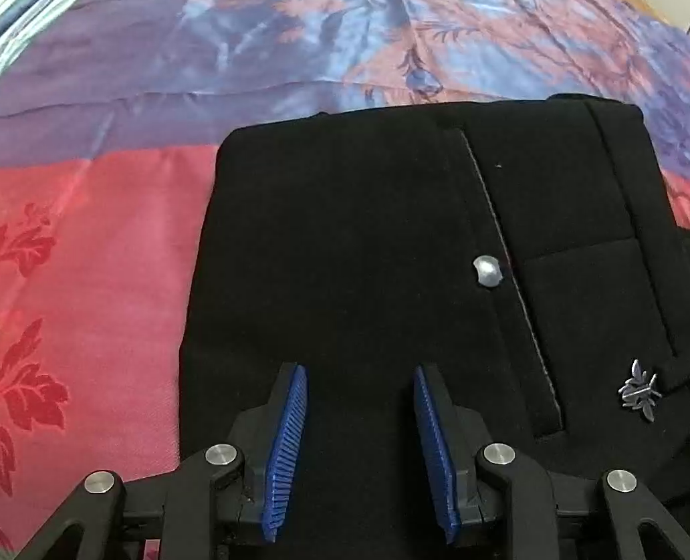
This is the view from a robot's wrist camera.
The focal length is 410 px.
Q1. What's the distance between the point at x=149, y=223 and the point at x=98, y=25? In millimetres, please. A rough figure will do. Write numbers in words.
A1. three hundred thirty-three millimetres

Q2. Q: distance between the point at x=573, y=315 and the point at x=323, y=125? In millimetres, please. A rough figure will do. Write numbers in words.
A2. one hundred fifty-six millimetres

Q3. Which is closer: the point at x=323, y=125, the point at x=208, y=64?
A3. the point at x=323, y=125

